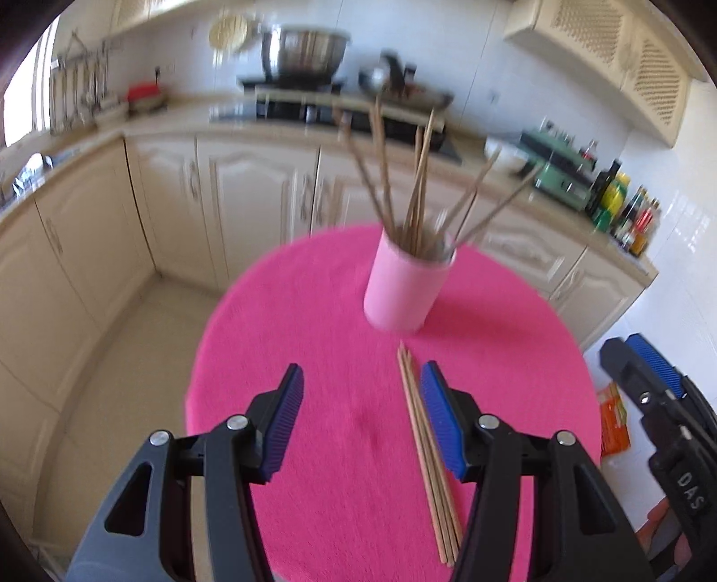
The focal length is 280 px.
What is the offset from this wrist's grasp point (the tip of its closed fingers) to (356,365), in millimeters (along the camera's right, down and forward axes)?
(-5, 34, 149)

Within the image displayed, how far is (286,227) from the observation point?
0.778 metres

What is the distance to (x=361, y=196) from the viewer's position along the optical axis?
0.662m

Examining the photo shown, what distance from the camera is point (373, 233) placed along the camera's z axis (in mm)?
451

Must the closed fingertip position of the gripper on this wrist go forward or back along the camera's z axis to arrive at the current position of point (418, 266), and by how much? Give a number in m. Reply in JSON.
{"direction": "forward", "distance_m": 0.111}

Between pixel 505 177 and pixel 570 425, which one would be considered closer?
pixel 570 425

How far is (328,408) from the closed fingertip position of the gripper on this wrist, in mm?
133

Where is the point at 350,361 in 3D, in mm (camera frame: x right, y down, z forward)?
(-11, 64, 282)

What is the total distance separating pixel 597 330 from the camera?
796mm

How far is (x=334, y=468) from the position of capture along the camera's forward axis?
203 mm

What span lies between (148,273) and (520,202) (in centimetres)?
145.2

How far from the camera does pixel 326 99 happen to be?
1.948 ft

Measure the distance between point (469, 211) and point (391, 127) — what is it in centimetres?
35.4

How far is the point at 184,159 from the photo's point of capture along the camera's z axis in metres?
0.639

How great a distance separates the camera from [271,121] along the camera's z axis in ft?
1.994

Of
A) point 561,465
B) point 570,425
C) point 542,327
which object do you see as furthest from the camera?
point 542,327

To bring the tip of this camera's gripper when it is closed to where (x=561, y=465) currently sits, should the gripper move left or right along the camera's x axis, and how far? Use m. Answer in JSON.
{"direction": "right", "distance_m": 0.055}

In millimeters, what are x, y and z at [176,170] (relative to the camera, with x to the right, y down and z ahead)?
(-591, -416, 669)

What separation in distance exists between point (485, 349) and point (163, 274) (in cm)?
135.6

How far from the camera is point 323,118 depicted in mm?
641

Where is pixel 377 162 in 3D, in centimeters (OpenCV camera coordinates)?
(3.8, -31.8, 58.3)

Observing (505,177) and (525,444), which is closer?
(525,444)

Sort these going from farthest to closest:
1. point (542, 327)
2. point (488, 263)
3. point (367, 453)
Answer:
1. point (488, 263)
2. point (542, 327)
3. point (367, 453)

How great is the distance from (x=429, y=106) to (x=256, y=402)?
2.724 feet

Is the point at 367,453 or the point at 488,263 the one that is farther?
the point at 488,263

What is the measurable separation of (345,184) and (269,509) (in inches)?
26.11

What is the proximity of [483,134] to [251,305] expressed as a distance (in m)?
1.105
